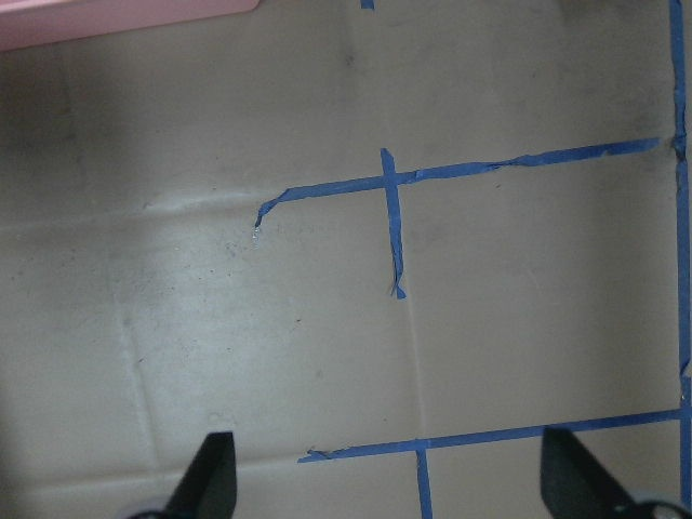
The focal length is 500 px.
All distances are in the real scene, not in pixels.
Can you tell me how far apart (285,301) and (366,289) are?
71mm

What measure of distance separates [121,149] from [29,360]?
21.1 centimetres

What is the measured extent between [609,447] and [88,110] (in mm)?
541

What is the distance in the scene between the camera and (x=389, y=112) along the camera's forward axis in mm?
409

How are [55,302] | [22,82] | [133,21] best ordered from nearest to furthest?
[133,21], [22,82], [55,302]

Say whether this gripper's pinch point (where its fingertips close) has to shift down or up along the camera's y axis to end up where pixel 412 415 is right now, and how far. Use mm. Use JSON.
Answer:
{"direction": "down", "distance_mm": 84}

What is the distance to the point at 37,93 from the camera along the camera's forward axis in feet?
1.350

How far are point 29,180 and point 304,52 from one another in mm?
255

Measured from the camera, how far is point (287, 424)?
0.459 m

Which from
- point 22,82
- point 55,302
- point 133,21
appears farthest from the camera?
point 55,302

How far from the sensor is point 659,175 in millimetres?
413

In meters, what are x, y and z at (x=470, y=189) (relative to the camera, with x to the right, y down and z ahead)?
(0.102, -0.058, 0.418)

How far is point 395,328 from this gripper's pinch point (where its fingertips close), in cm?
28.3

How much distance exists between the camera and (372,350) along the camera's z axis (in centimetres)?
44.5

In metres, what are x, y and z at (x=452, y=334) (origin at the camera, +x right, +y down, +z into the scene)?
(0.091, 0.066, 0.441)

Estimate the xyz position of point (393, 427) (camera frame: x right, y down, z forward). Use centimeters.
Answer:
(4.1, 15.3, 45.8)

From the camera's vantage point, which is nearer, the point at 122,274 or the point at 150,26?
the point at 150,26

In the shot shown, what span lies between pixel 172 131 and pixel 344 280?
189mm

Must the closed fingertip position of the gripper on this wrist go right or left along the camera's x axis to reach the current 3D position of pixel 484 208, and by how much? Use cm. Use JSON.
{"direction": "right", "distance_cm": 10.3}

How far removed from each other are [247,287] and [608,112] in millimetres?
332

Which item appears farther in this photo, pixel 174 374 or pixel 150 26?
pixel 174 374

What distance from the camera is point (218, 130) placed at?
0.414 m

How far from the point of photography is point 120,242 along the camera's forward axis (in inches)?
17.02

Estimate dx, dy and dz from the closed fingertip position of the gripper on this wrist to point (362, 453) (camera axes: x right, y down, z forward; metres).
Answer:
(0.002, 0.121, 0.303)

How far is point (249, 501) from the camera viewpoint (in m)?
0.474

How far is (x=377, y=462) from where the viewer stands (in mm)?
464

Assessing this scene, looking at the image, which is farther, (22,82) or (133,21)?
(22,82)
